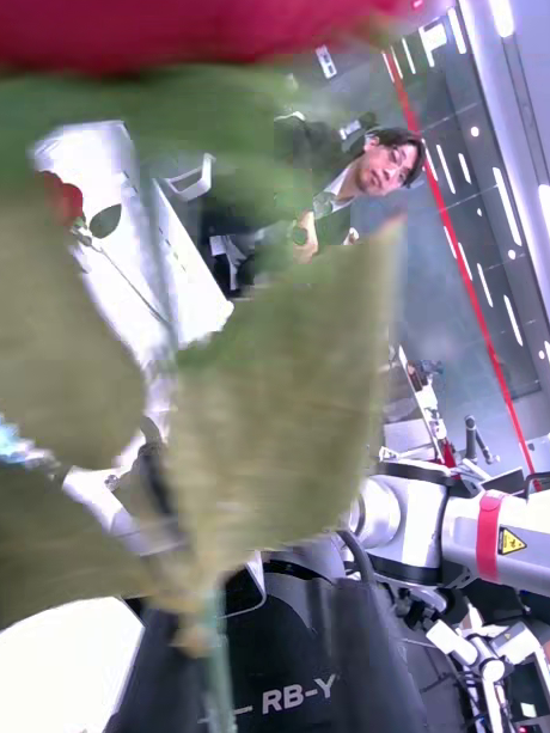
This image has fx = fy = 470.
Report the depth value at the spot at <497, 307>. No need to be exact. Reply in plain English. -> Along the camera's viewing axis, the spot at <497, 307> is 18 ft out.
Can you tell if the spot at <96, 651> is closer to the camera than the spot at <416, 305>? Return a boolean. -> true
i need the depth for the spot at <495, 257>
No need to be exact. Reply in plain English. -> In this image, the depth of the spot at <495, 257> is roughly 17 ft.
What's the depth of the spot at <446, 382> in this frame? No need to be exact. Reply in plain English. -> Measured from the camera, the spot at <446, 382> is 19 ft away.
